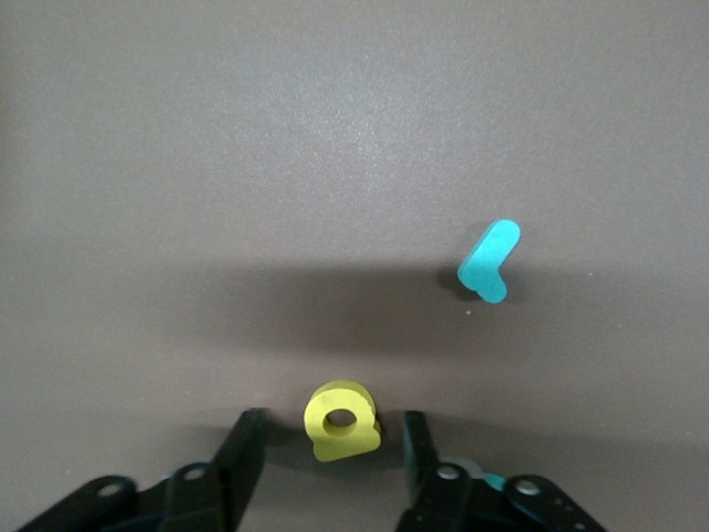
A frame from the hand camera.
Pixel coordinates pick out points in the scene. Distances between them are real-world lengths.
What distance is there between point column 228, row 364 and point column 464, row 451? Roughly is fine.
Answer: 4 inches.
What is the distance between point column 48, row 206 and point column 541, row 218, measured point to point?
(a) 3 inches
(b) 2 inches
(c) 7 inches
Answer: (c)
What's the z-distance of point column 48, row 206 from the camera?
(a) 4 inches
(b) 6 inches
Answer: (b)
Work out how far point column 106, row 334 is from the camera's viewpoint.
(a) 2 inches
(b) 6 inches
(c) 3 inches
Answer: (b)
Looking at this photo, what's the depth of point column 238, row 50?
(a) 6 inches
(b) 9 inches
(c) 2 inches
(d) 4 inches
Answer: (a)
